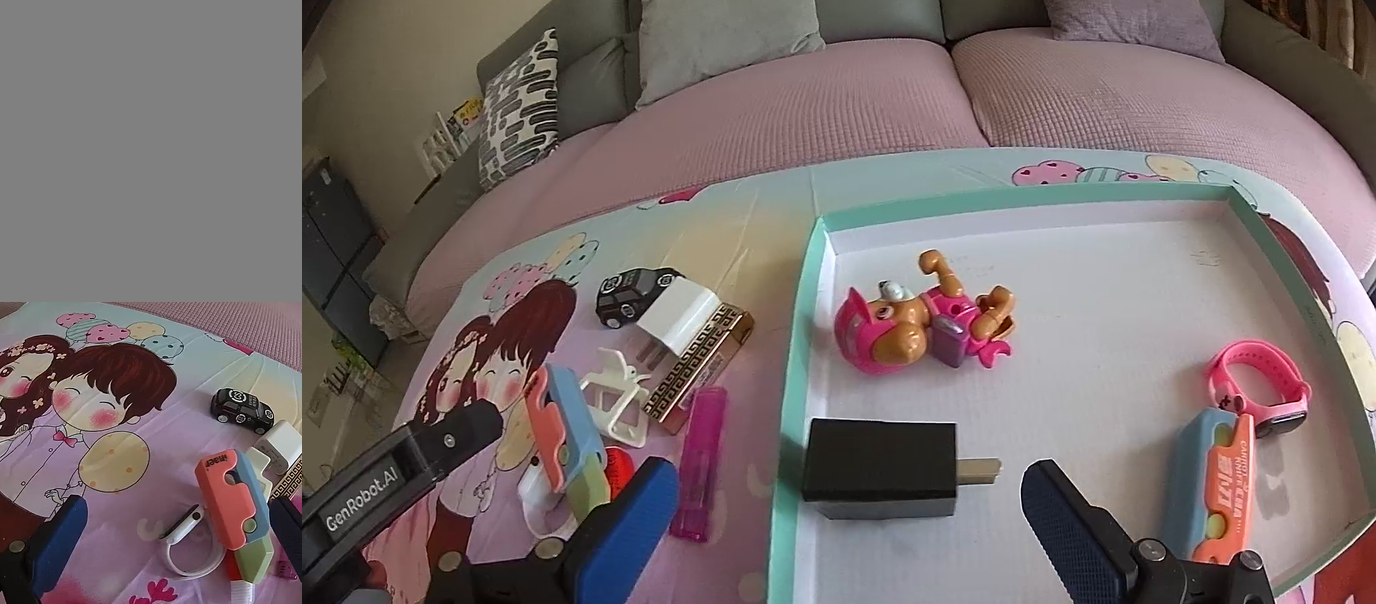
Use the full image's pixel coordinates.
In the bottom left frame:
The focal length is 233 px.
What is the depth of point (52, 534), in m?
0.076
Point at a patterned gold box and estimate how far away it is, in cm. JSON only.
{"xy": [293, 475], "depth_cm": 20.5}
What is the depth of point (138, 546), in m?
0.164
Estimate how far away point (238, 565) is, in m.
0.145
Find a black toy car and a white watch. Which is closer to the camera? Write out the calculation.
Black toy car: at (242, 409), depth: about 23.1 cm
White watch: at (184, 531), depth: about 15.0 cm
Compare the depths: 15.0 < 23.1
Closer: white watch
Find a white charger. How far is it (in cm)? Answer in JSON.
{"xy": [282, 446], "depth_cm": 21.1}
